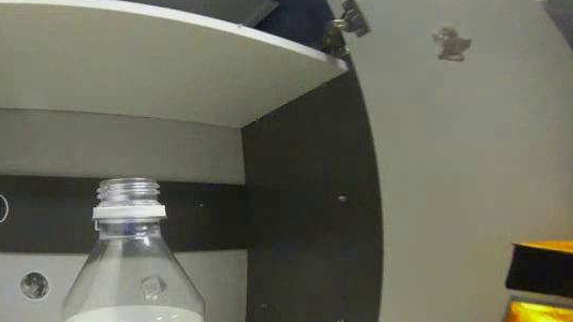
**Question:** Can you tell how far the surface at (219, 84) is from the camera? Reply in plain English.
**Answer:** About 0.431 metres from the camera.

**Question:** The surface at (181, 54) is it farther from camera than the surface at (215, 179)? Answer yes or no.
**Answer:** no

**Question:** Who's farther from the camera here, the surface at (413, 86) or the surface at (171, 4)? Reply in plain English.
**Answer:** The surface at (171, 4), by depth.

